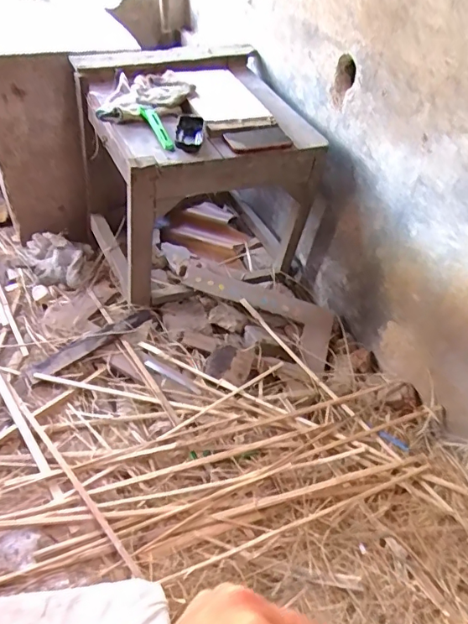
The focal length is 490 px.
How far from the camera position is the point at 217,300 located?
1227 mm

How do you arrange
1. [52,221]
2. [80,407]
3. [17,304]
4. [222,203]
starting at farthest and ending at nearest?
[222,203] > [52,221] > [17,304] > [80,407]

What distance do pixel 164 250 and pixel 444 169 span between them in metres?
0.776

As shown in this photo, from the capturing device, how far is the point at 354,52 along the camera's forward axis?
38.02 inches

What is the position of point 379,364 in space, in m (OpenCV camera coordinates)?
(0.343, 0.123, 1.162)

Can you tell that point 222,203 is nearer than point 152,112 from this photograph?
No

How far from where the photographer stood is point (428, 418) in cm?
104.2

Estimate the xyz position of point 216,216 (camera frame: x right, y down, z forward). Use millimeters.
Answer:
(-53, -293, 1520)

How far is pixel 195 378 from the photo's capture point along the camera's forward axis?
3.496ft

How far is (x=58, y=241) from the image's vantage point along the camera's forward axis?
4.093 feet

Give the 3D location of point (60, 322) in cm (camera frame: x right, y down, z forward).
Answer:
(-39.5, 2.4, 112.6)

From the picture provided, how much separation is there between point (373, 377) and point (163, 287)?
0.537 metres

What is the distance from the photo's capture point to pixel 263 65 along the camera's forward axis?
124.7 cm

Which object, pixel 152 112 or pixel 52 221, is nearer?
pixel 152 112

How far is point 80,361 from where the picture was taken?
103.6 cm

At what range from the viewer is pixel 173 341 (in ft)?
3.681

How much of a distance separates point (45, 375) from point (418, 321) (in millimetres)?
784

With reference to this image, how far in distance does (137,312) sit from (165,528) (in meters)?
0.472

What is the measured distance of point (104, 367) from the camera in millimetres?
1046

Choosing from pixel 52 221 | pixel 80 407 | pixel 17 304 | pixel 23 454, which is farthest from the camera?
pixel 52 221

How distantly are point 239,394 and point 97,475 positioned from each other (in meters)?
0.319

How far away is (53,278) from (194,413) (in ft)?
1.602

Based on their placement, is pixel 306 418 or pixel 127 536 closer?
pixel 127 536
